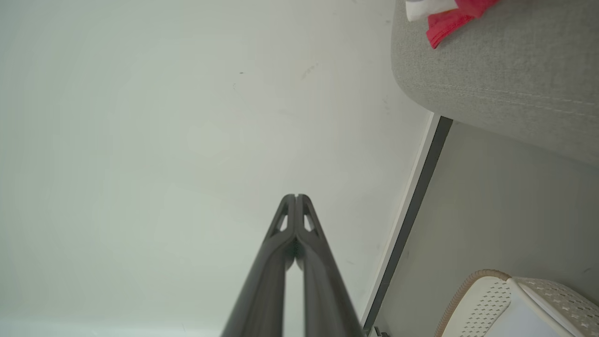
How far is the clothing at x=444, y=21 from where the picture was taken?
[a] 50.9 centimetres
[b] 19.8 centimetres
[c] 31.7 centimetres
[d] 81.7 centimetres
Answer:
[b] 19.8 centimetres
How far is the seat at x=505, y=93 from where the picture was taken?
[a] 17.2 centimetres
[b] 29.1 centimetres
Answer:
[a] 17.2 centimetres
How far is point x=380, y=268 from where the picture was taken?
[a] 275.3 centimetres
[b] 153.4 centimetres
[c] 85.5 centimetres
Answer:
[c] 85.5 centimetres
